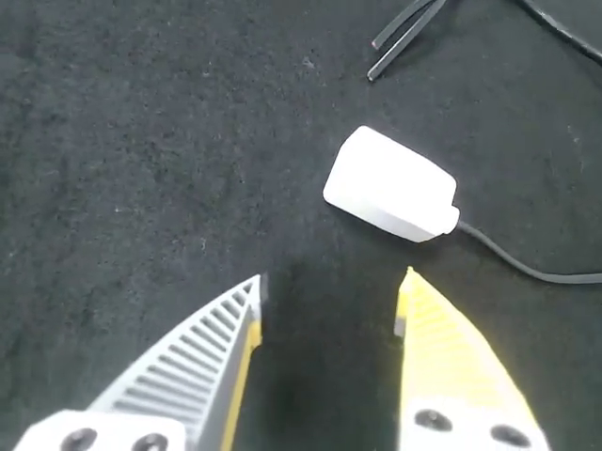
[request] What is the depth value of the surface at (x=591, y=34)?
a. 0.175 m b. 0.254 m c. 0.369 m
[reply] b.
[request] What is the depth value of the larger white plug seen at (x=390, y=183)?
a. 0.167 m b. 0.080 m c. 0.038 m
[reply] a.
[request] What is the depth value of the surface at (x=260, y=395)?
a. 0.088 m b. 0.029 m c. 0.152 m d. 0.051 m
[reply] c.
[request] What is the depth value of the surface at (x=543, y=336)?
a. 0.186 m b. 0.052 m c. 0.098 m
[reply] a.
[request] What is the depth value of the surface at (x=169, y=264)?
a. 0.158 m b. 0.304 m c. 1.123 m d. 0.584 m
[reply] a.
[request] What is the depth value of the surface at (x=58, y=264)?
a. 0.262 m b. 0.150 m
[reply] b.
